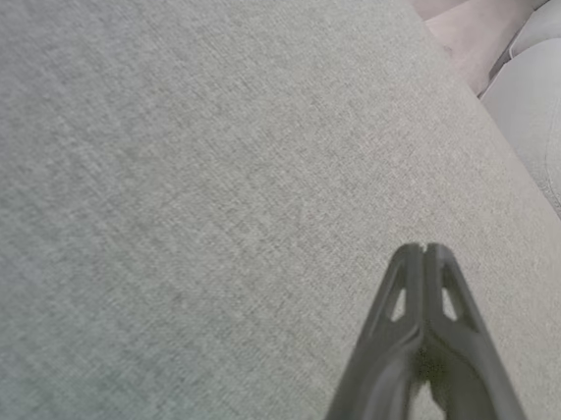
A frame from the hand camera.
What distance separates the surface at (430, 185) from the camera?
24.3cm
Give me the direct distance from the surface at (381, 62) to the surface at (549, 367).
19.9cm
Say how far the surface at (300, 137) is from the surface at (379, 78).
9.0cm
